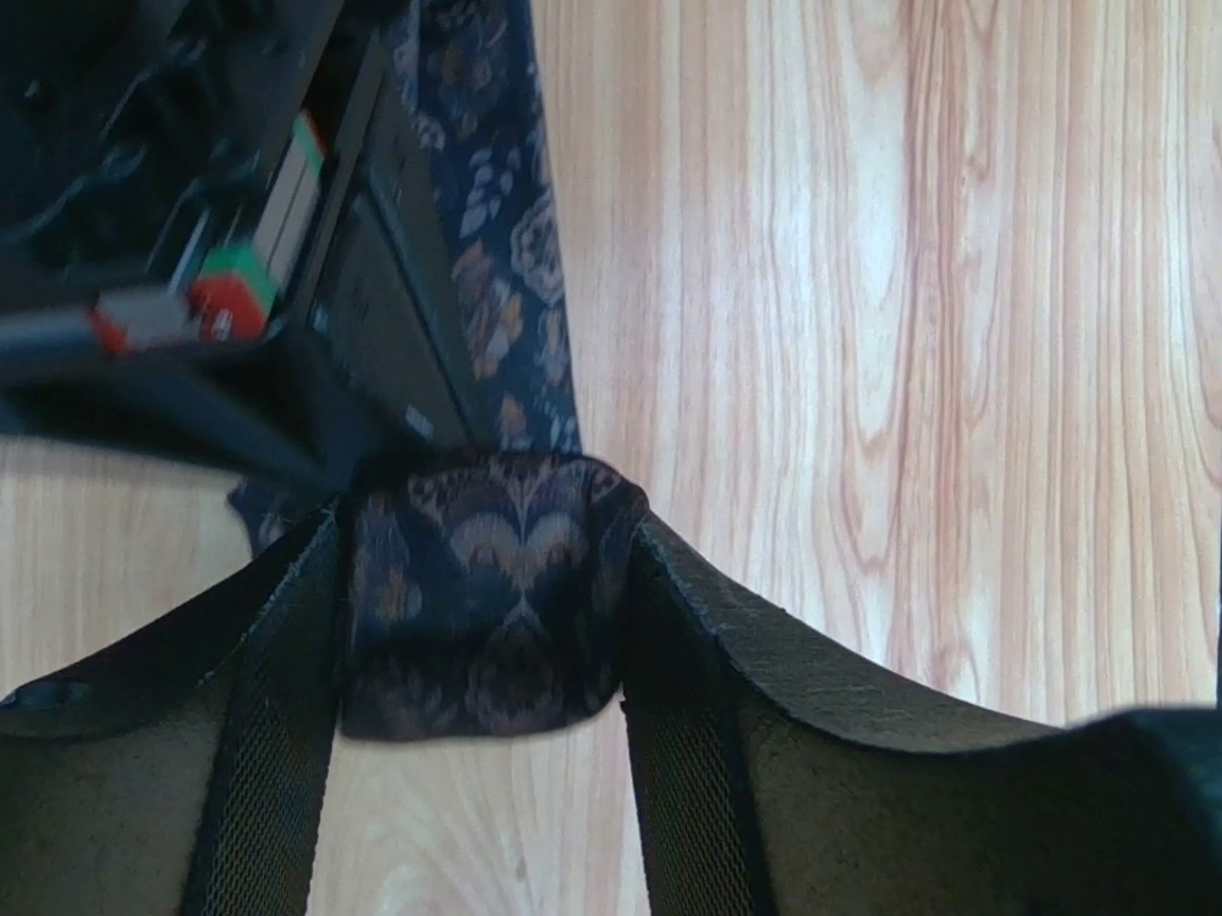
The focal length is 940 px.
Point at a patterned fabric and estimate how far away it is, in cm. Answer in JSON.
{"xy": [491, 543], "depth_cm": 12.6}
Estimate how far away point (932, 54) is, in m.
0.19
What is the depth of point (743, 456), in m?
0.19
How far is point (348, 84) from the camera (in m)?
0.12
